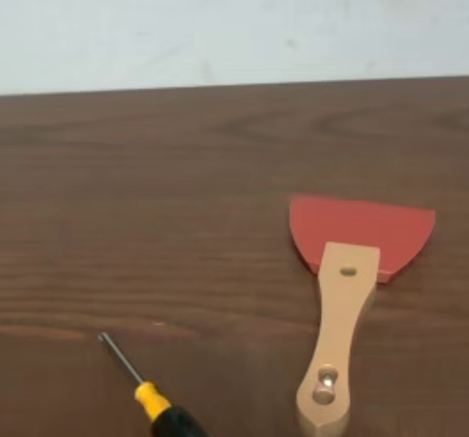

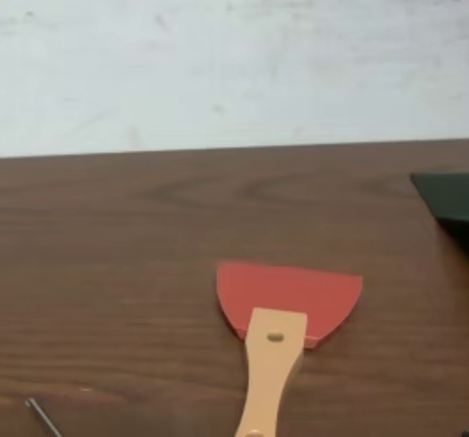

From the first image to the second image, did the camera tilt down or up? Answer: up
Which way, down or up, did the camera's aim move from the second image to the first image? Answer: down
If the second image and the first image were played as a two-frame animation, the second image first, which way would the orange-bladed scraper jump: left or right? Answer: right
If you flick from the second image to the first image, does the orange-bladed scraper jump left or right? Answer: right
